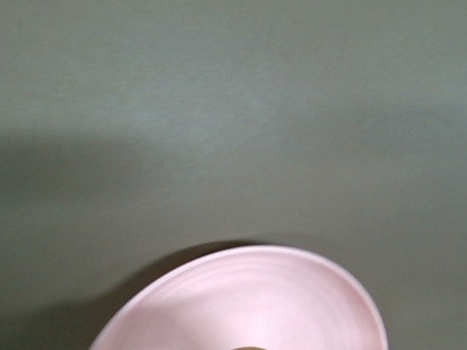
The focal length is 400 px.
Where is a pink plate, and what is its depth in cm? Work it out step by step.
Location: (279, 300)
Edge pixels: (98, 336), (383, 327)
Size in pixels = √((383 − 98)² + (336 − 327)²) = 285 px
Actual size ≈ 17.4 cm
Depth = focal length × actual size / size in pixels = 400 × 17.4 / 285 = 24.4 cm
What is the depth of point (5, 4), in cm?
17.6
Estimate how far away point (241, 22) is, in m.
0.215
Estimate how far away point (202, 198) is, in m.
0.226
